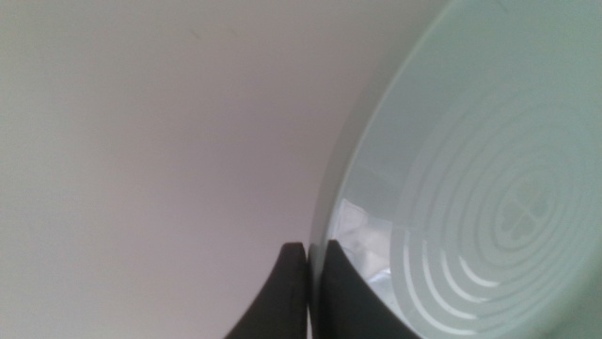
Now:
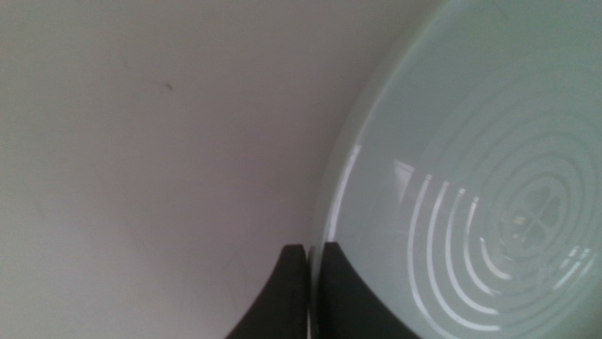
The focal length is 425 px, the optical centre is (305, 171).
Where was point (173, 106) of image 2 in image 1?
out of view
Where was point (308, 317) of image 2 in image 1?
on the gripper
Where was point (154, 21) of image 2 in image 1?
out of view
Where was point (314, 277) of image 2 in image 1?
on the gripper
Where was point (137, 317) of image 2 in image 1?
out of view
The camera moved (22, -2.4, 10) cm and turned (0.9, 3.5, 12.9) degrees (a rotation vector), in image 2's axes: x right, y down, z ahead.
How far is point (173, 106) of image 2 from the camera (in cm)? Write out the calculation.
Match in image 1: out of view, so can't triangulate
Depth by eye ≈ 12.6 cm
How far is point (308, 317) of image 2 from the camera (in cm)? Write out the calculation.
Match in image 1: it moves with the camera, so can't triangulate
Depth by eye ≈ 11.0 cm
